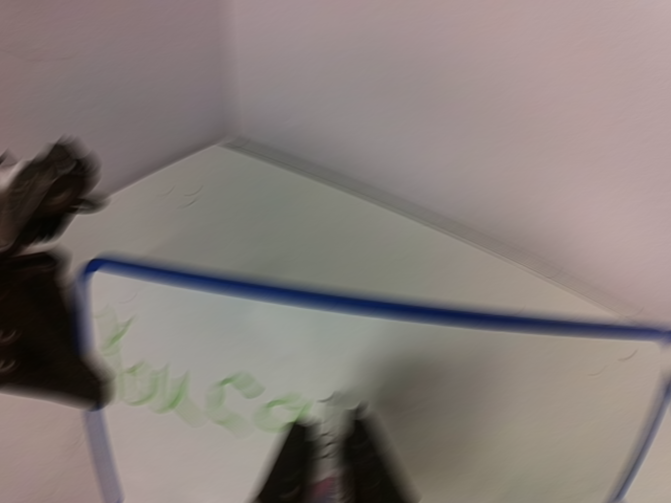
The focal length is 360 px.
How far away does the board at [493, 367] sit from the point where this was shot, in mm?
126 mm or so.
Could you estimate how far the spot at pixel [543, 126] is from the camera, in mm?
I'd say 383 mm.
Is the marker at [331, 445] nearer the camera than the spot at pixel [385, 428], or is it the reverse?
I'd say the marker at [331, 445].
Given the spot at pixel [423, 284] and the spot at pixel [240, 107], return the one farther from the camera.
The spot at pixel [240, 107] is further away.
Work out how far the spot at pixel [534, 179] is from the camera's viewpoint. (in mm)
Around 427 mm.
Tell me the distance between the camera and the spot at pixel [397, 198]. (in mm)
Estimated at 584 mm.
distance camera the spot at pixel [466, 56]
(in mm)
Depth: 398 mm.
